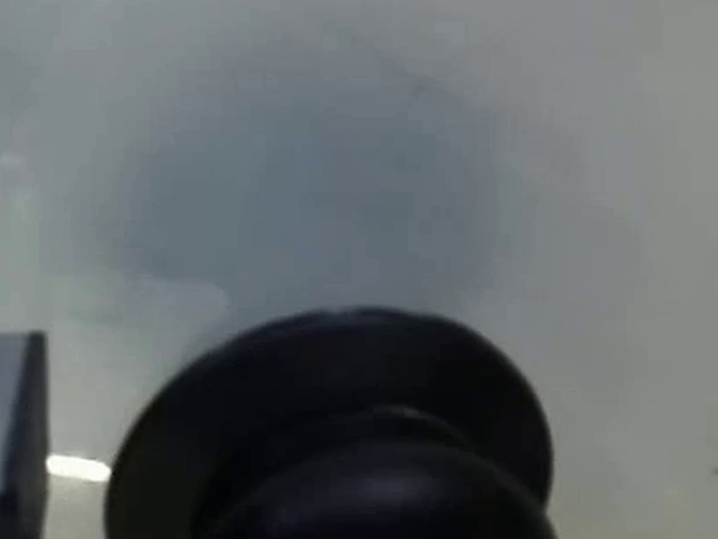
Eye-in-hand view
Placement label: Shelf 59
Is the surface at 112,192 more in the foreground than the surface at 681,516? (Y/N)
Y
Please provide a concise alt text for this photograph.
A black, rounded object with a wide, flared rim stands out against a plain grey surface.
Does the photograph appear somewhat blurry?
Yes, the photograph appears somewhat blurry.
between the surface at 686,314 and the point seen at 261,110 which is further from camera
the surface at 686,314
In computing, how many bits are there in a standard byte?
Eight bits
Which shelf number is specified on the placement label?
59
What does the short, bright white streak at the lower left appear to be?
A reflection of light
